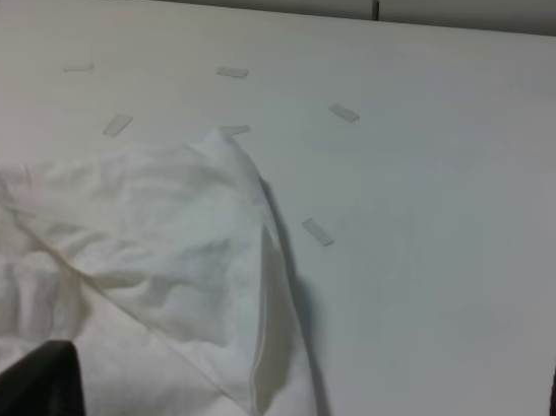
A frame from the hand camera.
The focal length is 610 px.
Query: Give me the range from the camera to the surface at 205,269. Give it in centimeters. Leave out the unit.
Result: 40.0
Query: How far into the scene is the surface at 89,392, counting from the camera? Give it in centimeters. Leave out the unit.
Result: 35.2
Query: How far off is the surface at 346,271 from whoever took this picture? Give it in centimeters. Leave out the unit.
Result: 44.8
